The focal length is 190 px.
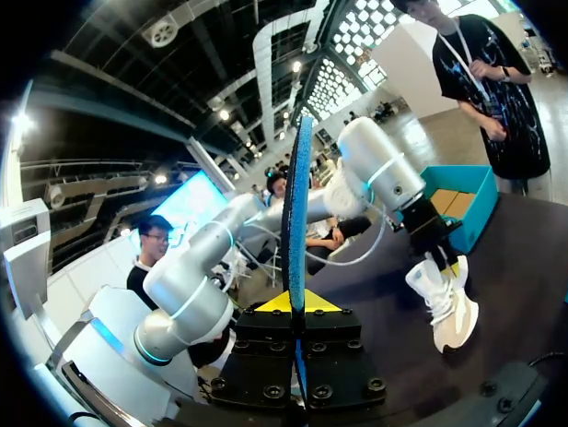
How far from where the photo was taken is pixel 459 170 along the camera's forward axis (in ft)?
1.697

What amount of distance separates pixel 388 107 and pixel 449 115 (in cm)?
293.4

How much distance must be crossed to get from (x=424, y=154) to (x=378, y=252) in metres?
3.157

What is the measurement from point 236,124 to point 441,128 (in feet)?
22.479

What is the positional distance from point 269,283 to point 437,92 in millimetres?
6288

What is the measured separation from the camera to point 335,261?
0.953m

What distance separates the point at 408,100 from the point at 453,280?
21.146ft

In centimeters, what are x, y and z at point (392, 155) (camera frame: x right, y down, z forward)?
(19.3, -10.7, 29.8)

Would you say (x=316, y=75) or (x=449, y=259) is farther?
(x=316, y=75)

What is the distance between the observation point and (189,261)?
1.138 ft

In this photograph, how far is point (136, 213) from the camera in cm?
547.9

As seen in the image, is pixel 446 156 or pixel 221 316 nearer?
pixel 221 316

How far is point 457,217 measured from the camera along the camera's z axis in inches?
20.38

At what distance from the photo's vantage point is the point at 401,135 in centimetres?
435.4

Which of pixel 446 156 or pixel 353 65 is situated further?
pixel 353 65

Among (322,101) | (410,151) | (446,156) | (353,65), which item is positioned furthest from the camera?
(322,101)

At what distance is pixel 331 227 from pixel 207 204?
1.237m

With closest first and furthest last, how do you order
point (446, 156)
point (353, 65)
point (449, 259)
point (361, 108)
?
point (449, 259), point (446, 156), point (353, 65), point (361, 108)

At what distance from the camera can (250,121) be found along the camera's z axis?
23.438 feet

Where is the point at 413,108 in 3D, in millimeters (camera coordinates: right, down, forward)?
(3932, -3334, 4366)

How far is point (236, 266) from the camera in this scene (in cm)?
388.8

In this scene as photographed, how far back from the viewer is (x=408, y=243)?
0.656 meters

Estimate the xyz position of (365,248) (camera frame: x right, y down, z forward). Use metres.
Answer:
(0.386, 0.167, 0.860)
